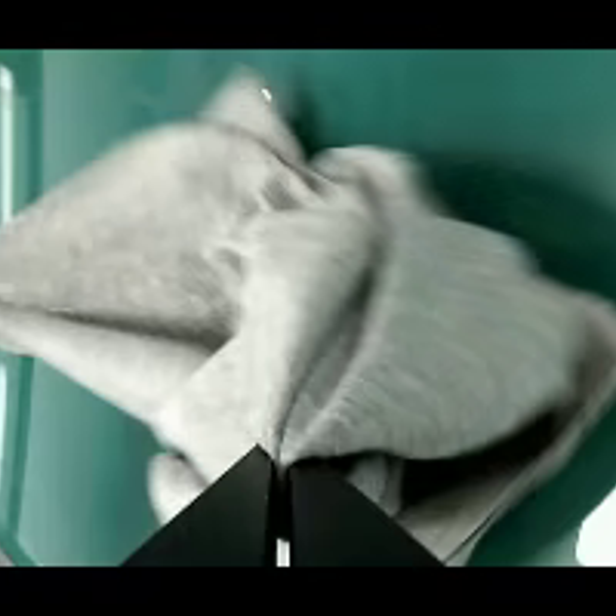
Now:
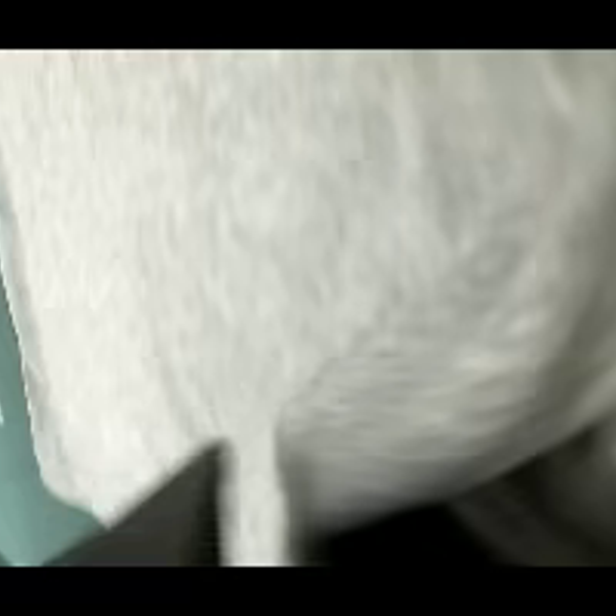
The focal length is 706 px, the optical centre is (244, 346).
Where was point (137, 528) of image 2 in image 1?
on the gripper
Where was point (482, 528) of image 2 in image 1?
on the gripper
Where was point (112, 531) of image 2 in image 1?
on the gripper
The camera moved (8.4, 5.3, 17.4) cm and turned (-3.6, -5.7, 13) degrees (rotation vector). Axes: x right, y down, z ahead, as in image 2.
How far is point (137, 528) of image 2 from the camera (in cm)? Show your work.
In image 1: it moves with the camera, so can't triangulate
Depth by eye ≈ 11.8 cm
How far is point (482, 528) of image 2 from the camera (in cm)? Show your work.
In image 1: it moves with the camera, so can't triangulate
Depth by eye ≈ 11.5 cm
